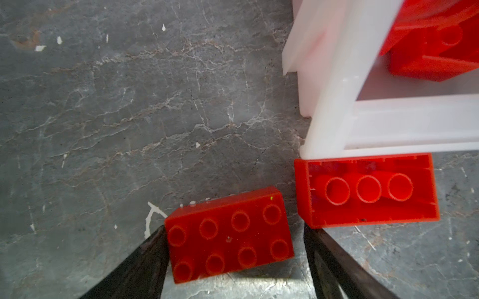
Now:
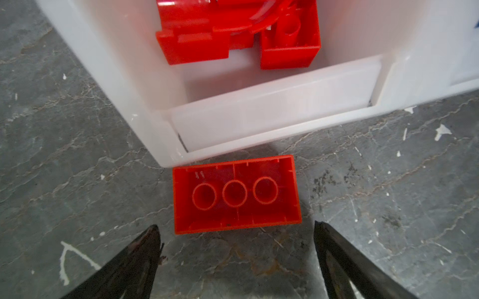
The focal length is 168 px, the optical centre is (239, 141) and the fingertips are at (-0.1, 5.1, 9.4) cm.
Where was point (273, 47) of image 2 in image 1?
[430, 54]
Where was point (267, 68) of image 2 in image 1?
[398, 73]
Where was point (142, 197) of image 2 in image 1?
[238, 174]
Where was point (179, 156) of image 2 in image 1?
[336, 152]
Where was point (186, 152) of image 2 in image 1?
[343, 149]
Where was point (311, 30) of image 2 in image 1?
[472, 46]
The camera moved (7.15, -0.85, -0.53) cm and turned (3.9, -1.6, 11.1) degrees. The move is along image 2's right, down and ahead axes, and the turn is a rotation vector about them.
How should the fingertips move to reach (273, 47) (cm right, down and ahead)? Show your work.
Match in image 1: (430, 54)
Lens distortion: small
Corrected for the turn = (430, 54) rotated by (-3.9, 1.6, -11.1) degrees = (414, 31)
Disparity in x = 414 - 273 = 141 px
Pixels from centre = 414 - 239 = 175 px
Depth = (focal length × move right - pixels from centre × move ahead) / disparity = (168 × 7.15 - 175 × (-0.53)) / 141 = (1201.2 - (-92.75)) / 141 = 1293.95 / 141 = 9.2 cm
Right of the camera ≈ 1.8 cm
Down from the camera ≈ -4.8 cm
From the fingertips = (right, down, depth) - fingertips = (1.8, -4.8, 9.2) - (-0.1, 5.1, 9.4) = (1.9, -9.9, -0.2) cm
Between the fingers? no
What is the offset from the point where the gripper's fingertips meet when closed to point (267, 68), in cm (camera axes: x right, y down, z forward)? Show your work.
Match in image 1: (398, 73)
Lens distortion: small
Corrected for the turn = (398, 73) rotated by (-3.9, 1.6, -11.1) degrees = (387, 55)
Disparity in x = 387 - 267 = 120 px
Pixels from centre = 387 - 239 = 148 px
Depth = (focal length × move right - pixels from centre × move ahead) / disparity = (168 × 7.15 - 148 × (-0.53)) / 120 = (1201.2 - (-78.44)) / 120 = 1279.64 / 120 = 10.7 cm
Right of the camera ≈ 1.8 cm
Down from the camera ≈ -4.4 cm
From the fingertips = (right, down, depth) - fingertips = (1.8, -4.4, 10.7) - (-0.1, 5.1, 9.4) = (1.9, -9.5, 1.3) cm
Between the fingers? no
